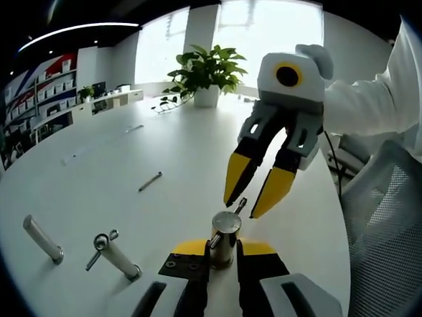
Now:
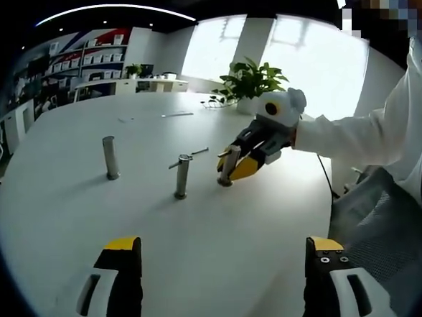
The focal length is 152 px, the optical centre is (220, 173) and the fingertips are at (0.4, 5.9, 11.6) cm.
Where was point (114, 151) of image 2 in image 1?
[40, 233]
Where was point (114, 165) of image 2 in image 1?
[50, 248]
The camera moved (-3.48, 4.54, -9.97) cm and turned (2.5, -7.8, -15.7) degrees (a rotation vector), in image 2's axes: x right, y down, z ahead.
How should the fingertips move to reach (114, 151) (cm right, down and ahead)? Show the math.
Match in image 1: (40, 233)
Lens distortion: too large to triangulate
Depth: about 18.1 cm
Right of the camera: about -15.6 cm
Down from the camera: about -3.3 cm
From the fingertips = (right, down, depth) - fingertips = (-15.6, -3.3, 18.1) - (0.4, 5.9, 11.6) = (-16.0, -9.2, 6.5) cm
Is that point where the fingertips would close? no
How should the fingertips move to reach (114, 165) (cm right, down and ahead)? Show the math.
Match in image 1: (50, 248)
Lens distortion: too large to triangulate
Depth: about 19.0 cm
Right of the camera: about -16.1 cm
Down from the camera: about -1.2 cm
From the fingertips = (right, down, depth) - fingertips = (-16.1, -1.2, 19.0) - (0.4, 5.9, 11.6) = (-16.5, -7.1, 7.4) cm
Is that point where the fingertips would close? no
